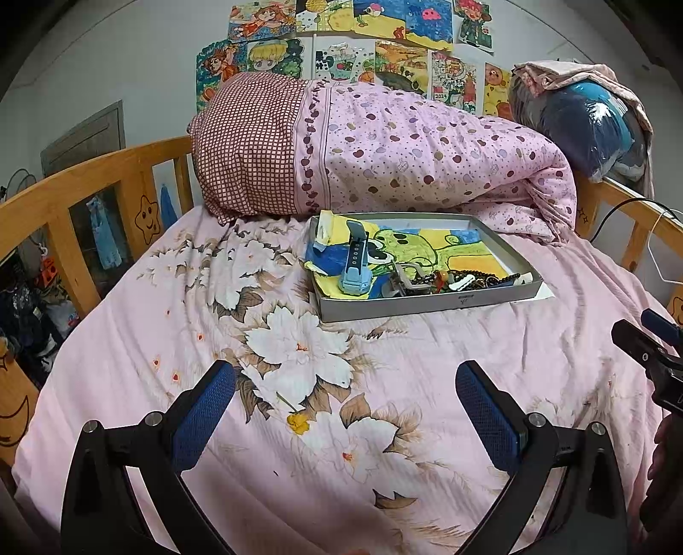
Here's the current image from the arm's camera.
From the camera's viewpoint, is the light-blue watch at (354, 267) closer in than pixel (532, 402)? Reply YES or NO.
NO
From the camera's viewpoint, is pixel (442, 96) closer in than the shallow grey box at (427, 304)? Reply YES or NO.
NO
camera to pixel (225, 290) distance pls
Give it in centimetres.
32.8
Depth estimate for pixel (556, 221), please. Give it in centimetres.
46.6
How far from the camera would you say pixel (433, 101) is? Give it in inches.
20.7
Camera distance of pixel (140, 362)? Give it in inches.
8.3
